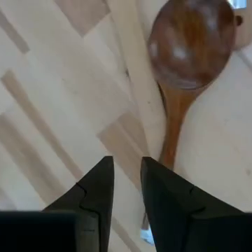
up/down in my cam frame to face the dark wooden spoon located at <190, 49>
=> It has to go up to point at the dark wooden spoon located at <190, 49>.
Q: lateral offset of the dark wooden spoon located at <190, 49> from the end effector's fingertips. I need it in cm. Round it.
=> Around 5 centimetres to the right.
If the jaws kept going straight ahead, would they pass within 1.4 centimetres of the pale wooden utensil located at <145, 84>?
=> no
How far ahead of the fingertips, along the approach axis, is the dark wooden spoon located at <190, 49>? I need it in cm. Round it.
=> About 6 centimetres along the axis.
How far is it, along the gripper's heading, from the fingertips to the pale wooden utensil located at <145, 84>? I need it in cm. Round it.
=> The pale wooden utensil located at <145, 84> is 9 centimetres ahead.
